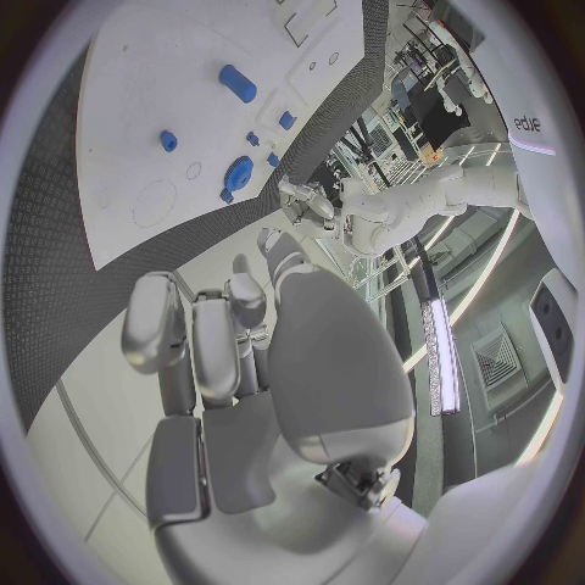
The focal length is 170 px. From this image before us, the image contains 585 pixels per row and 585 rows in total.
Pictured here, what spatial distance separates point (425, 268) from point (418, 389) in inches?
77.85

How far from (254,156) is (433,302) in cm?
75.2

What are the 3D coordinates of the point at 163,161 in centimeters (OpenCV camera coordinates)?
(-13.4, -11.5, 12.8)

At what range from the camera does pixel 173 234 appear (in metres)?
0.24

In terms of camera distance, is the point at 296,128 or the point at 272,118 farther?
the point at 296,128

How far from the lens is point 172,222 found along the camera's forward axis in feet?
0.71

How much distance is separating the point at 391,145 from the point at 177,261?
139.75 inches

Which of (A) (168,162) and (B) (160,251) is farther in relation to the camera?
(B) (160,251)

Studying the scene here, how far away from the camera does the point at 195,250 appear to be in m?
0.37

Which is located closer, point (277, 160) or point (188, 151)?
point (188, 151)

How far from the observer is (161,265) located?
0.27 meters

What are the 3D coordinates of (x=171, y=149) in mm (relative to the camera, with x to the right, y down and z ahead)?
(-102, -102, 103)

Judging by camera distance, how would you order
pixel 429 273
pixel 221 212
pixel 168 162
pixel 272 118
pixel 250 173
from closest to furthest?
pixel 168 162
pixel 272 118
pixel 250 173
pixel 221 212
pixel 429 273

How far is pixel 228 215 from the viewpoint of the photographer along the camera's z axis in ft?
1.25

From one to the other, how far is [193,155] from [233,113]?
0.07m

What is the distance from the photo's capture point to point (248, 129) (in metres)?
0.20

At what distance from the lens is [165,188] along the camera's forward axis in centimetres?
15.7

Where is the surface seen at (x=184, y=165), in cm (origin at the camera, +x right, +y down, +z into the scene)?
(-12.7, -12.8, 15.9)

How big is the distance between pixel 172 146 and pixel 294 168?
0.46 m

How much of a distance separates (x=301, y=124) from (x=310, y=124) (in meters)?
0.06

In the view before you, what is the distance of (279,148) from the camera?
30.9 cm

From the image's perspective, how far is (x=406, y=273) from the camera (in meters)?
1.25

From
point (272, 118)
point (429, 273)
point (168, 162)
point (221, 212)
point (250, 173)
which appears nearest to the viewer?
point (168, 162)
